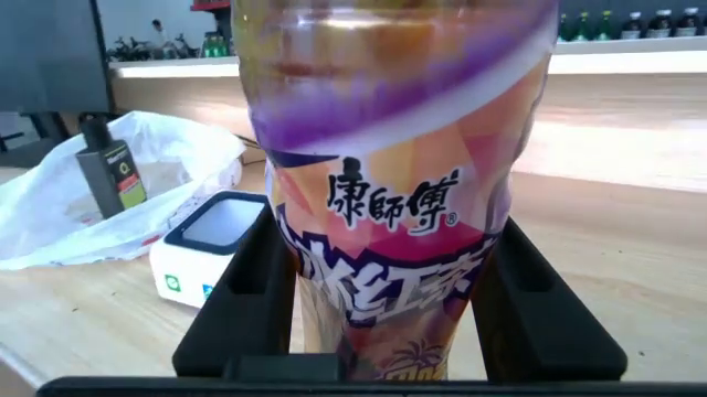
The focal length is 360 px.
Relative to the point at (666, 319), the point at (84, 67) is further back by 43 cm.
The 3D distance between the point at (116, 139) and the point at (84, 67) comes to 32 cm.
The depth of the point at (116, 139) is 55 cm.
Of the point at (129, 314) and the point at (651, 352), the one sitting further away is the point at (129, 314).
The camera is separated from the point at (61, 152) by 52 cm.
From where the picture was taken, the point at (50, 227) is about 53 cm away.
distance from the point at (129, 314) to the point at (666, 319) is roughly 49 cm
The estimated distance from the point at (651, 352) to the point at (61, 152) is 72 cm.
